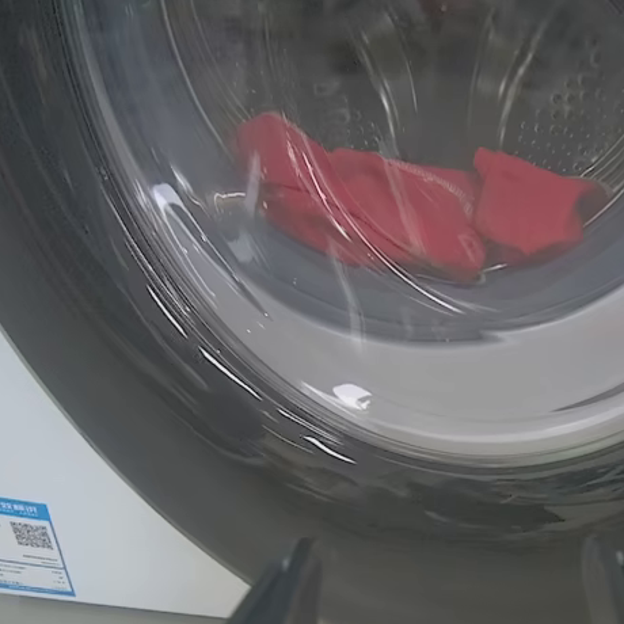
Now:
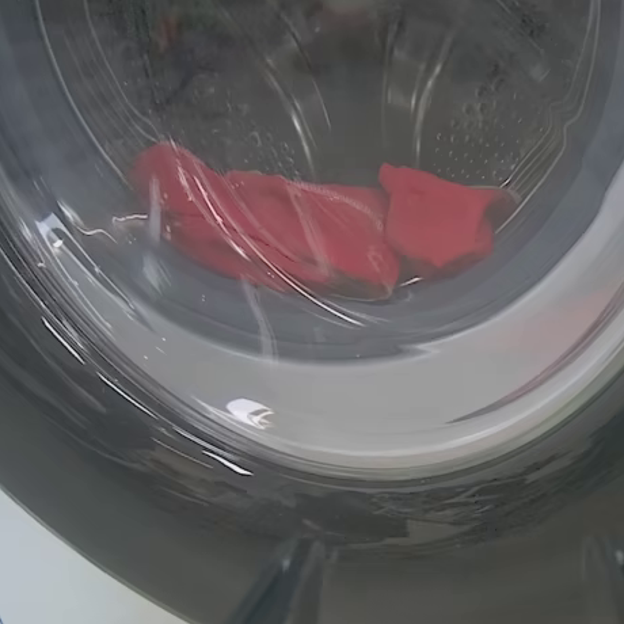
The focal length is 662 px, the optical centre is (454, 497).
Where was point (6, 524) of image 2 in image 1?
[82, 478]
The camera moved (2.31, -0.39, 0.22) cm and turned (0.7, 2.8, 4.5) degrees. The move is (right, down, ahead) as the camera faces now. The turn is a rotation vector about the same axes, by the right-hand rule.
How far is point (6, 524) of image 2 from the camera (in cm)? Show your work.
Same point in image 1: (82, 478)
Lens distortion: too large to triangulate
Depth by eye: about 45.3 cm
